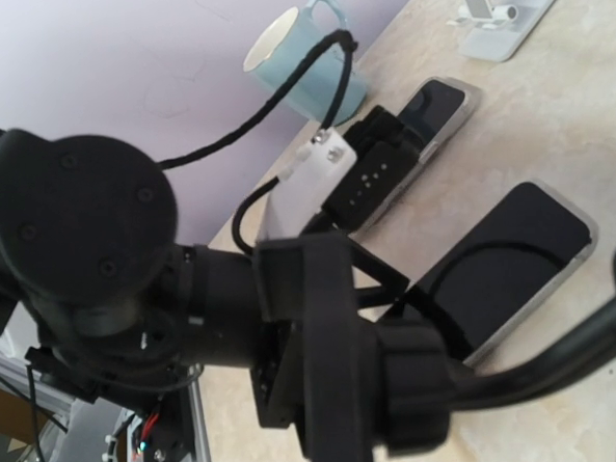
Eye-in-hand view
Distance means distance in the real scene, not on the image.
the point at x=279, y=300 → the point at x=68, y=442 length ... 0.69 meters.
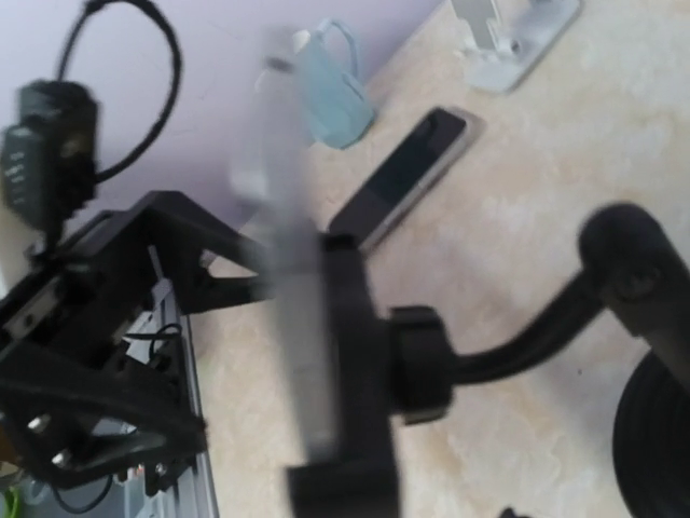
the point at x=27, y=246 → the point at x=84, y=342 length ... 0.05 meters.
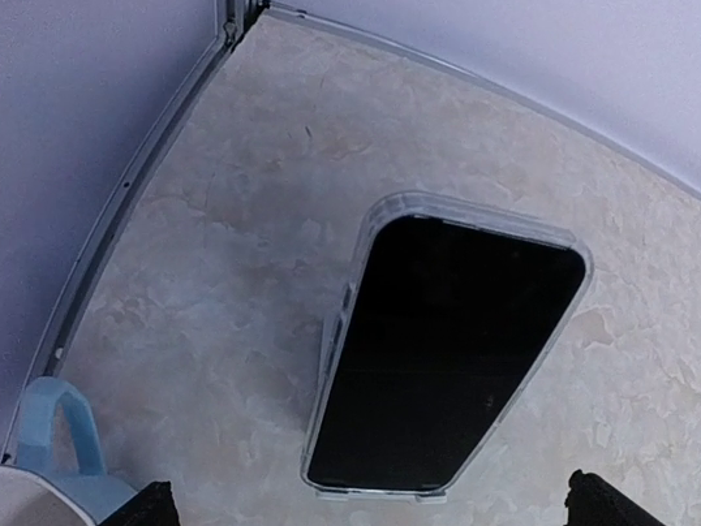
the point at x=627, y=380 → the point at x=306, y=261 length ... 0.25 meters.
